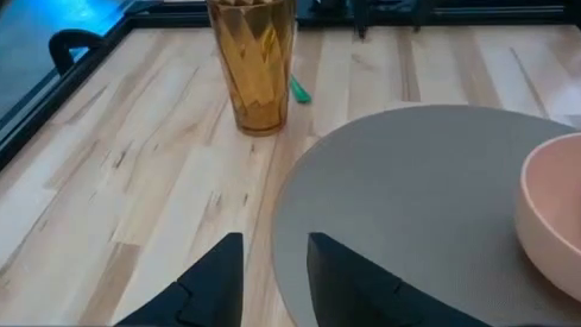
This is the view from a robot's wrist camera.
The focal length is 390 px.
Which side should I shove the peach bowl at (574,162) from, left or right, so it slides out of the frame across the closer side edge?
left
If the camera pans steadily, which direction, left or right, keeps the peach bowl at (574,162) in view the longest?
right
